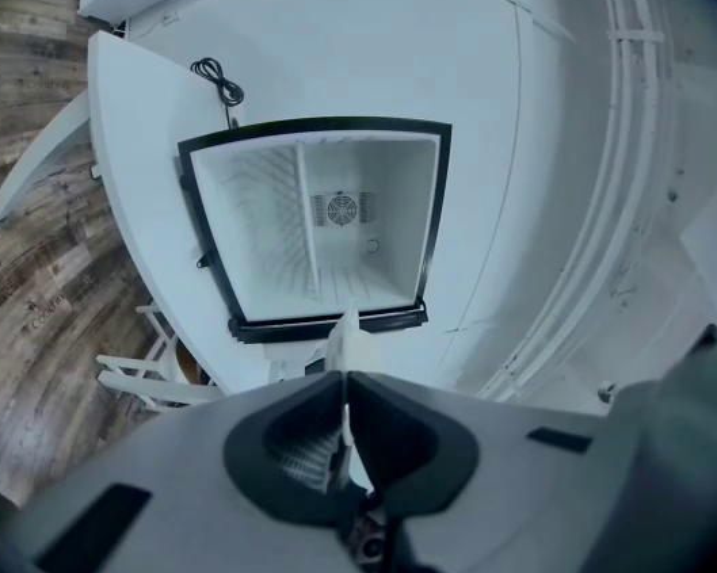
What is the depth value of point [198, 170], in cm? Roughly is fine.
Around 25 cm.
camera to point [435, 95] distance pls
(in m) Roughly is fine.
Around 0.70 m.
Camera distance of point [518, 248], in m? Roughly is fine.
Around 1.32 m.
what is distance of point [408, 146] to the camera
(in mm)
Around 371 mm.
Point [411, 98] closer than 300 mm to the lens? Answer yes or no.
No.
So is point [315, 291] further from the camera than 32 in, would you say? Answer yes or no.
No.
